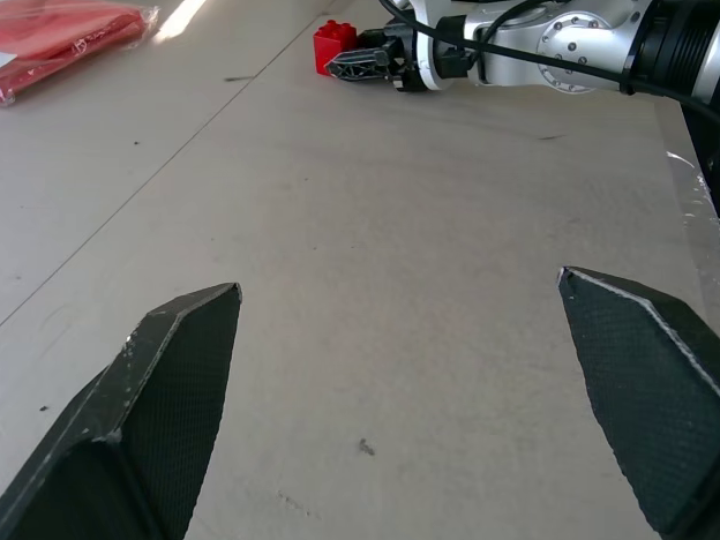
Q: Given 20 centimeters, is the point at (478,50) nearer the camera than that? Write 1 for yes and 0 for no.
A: 0
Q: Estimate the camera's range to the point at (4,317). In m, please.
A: roughly 0.259 meters
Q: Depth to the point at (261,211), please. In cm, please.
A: roughly 31.8 centimeters
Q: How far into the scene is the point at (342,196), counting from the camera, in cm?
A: roughly 32.7 centimeters
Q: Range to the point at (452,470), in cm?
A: roughly 19.3 centimeters
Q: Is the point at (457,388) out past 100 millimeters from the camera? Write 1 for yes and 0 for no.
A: 1
